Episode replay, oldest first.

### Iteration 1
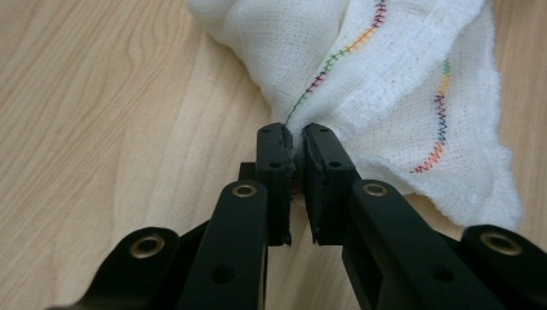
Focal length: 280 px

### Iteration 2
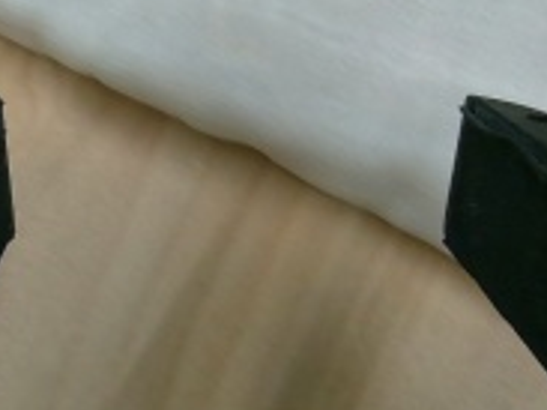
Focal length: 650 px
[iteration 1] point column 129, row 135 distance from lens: 12.9 cm

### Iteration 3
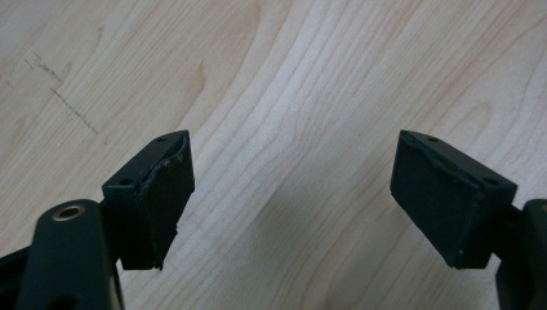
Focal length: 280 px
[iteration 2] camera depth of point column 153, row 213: 14.6 cm
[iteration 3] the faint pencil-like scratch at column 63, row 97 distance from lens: 18.5 cm
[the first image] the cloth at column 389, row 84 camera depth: 10.5 cm
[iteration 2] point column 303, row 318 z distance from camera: 13.9 cm
